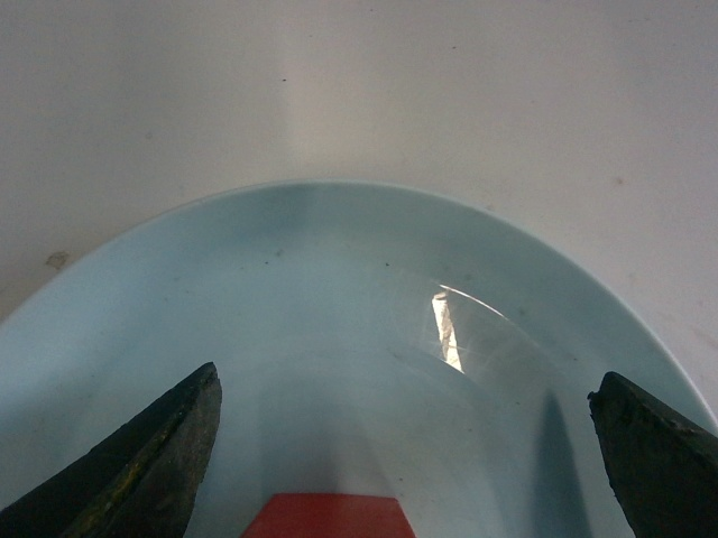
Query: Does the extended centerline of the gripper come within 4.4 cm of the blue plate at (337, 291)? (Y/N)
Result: Y.
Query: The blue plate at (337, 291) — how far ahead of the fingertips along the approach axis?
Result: 0.028 m.
